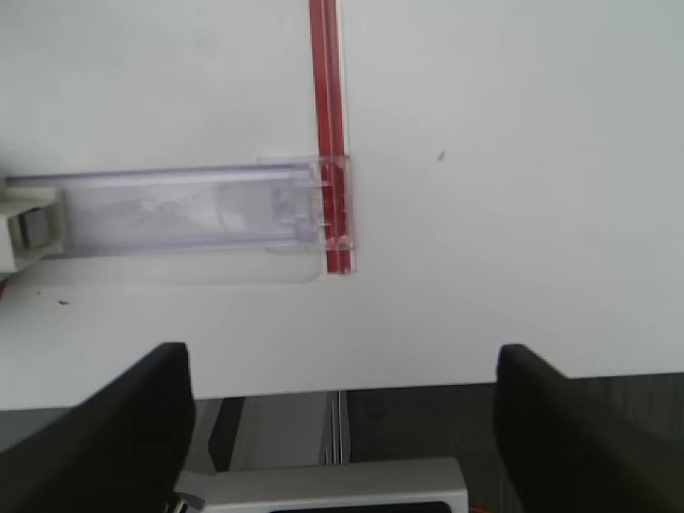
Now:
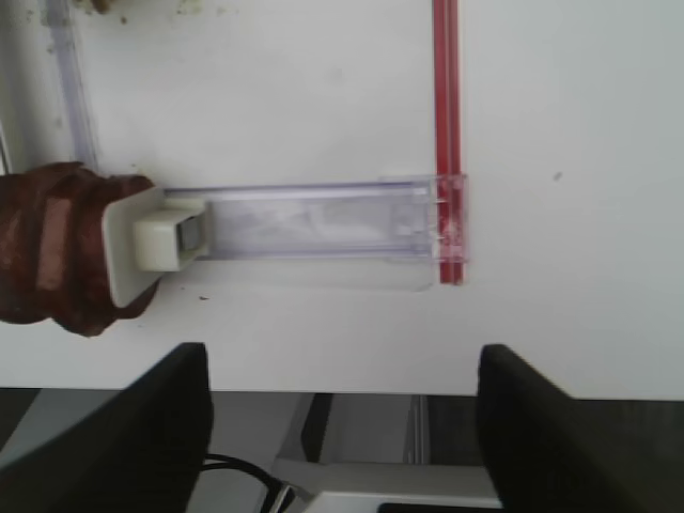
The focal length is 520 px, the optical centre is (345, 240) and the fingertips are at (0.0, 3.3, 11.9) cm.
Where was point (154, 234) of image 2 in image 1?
out of view
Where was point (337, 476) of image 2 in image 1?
[222, 486]
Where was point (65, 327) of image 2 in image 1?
out of view
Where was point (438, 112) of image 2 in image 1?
[317, 89]
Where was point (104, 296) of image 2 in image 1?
out of view
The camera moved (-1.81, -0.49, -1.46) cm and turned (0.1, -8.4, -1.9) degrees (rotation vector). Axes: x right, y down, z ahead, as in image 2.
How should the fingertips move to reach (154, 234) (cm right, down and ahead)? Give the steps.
Match in image 1: out of view, so can't triangulate
Depth by eye ≈ 19.9 cm
Right of the camera = (x - centre x) · depth / focal length = (154 - 345) · 19.9 / 520 = -7.3 cm
Down from the camera = (y - centre y) · depth / focal length = (234 - 240) · 19.9 / 520 = -0.2 cm
From the fingertips = (right, down, depth) - fingertips = (-7.3, -0.2, 19.9) - (0.0, 3.3, 11.9) = (-7.3, -3.5, 8.0) cm
Between the fingers? no
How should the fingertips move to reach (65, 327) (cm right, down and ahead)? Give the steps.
Match in image 1: out of view, so can't triangulate
Depth by eye ≈ 20.1 cm
Right of the camera = (x - centre x) · depth / focal length = (65 - 345) · 20.1 / 520 = -10.8 cm
Down from the camera = (y - centre y) · depth / focal length = (327 - 240) · 20.1 / 520 = 3.4 cm
From the fingertips = (right, down, depth) - fingertips = (-10.8, 3.4, 20.1) - (0.0, 3.3, 11.9) = (-10.8, 0.1, 8.2) cm
Between the fingers? no
